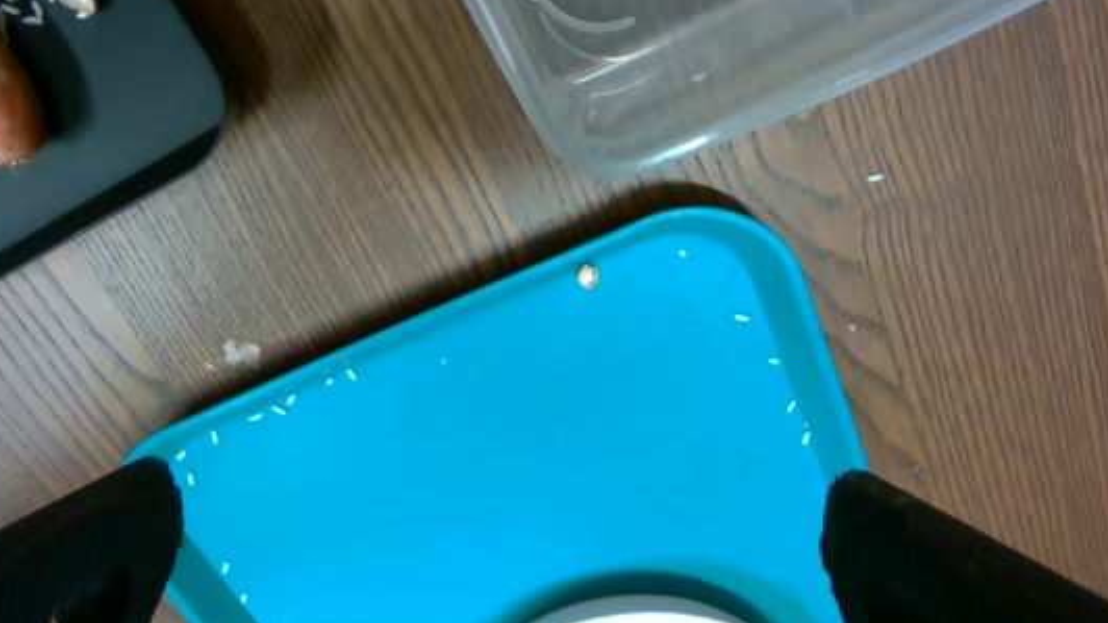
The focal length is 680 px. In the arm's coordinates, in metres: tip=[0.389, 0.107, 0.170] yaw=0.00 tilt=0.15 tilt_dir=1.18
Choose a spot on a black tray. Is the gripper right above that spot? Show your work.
Black tray: pixel (119, 69)
Going straight down, the gripper lands at: (479, 202)
Gap right in the image: about -0.128 m
Gap up in the image: about 0.050 m
Image right, in the arm's axes = (cos(yaw), sin(yaw)) = (cos(0.00), sin(0.00)) = (1.000, 0.000)
Image up, in the arm's axes = (-sin(yaw), cos(yaw)) = (0.000, 1.000)
Move = gap right * image right + gap up * image up = -0.128 * (1.000, 0.000) + 0.050 * (0.000, 1.000) = (-0.128, 0.050) m
Goal = tip + move = (0.389, 0.107) + (-0.128, 0.050) = (0.261, 0.157) m
Length of the move = sqrt((-0.128)^2 + 0.050^2) = 0.137 m
Lined up (within 0.02 m)? 0.137 >= 0.02, so no
